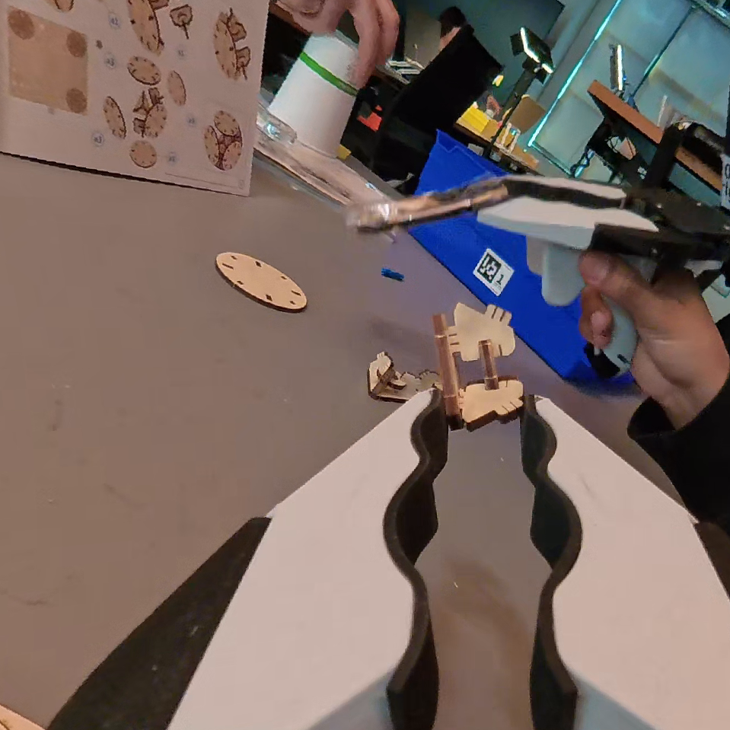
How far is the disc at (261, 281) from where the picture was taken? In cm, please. 39.0 cm
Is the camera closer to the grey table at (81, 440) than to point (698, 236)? Yep
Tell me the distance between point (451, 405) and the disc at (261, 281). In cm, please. 27.0 cm
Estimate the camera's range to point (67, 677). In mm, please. 150 mm
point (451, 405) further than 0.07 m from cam Yep
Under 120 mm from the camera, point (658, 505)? Yep
